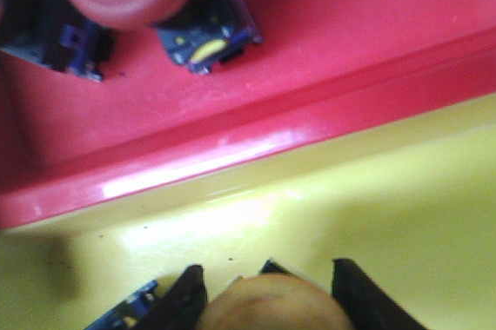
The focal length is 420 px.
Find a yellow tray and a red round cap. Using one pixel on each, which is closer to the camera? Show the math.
Yellow tray: pixel (432, 198), depth ≈ 17.1 cm
Red round cap: pixel (118, 4), depth ≈ 11.1 cm
Comparison: 11.1 < 17.1
Closer: red round cap
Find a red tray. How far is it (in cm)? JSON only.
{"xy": [357, 55], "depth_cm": 17.1}
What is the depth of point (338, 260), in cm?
11.4
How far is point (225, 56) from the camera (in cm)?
17.4
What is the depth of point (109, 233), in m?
0.197
